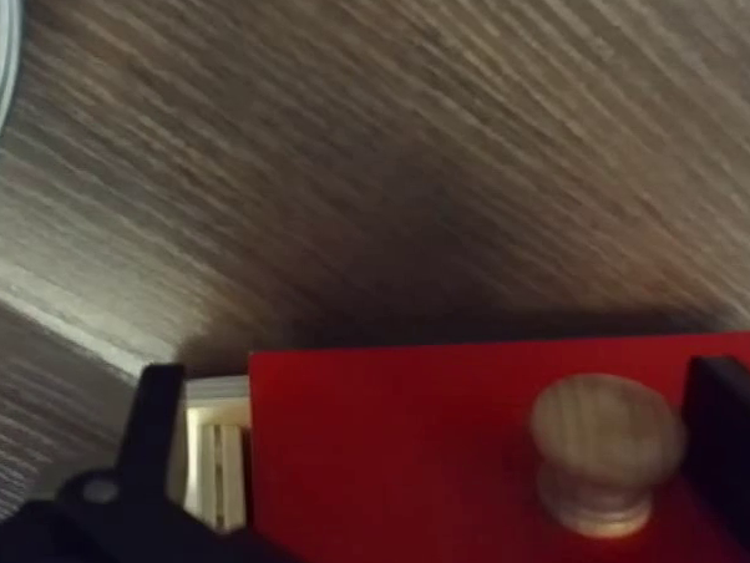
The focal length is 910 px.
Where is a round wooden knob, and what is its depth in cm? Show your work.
Pixel: (607, 427)
Edge pixels: (607, 375), (607, 536)
Apparent span = 536 - 375 = 161 px
Real span ~ 2.5 cm
Depth = focal length * real span / apparent span = 910 * 2.5 / 161 = 14.1 cm
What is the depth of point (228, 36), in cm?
16.9
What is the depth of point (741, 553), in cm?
14.2
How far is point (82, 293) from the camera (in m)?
0.20
